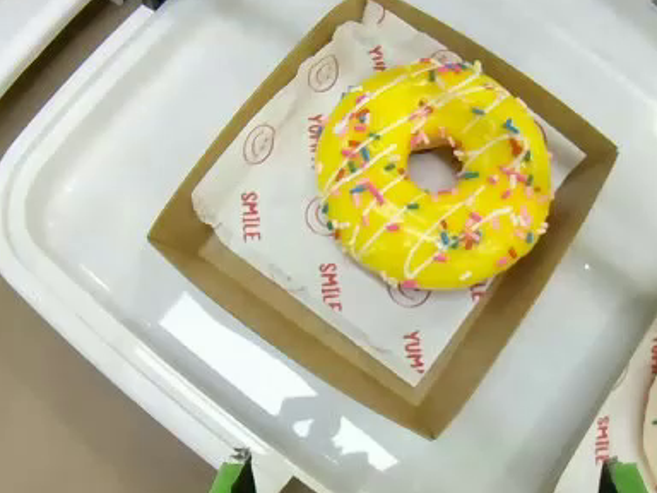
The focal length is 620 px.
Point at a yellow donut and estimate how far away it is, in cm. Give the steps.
Position in the image: (452, 238)
Edge pixels: (322, 208), (544, 144)
Apparent size = sqrt((544 - 322)**2 + (208 - 144)**2) = 231 px
Real size ~ 9.0 cm
Distance from the camera = focal length * real size / apparent size = 620 * 9.0 / 231 = 24.2 cm
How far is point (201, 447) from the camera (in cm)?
21.2
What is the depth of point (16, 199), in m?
0.219
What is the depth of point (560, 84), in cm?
27.5
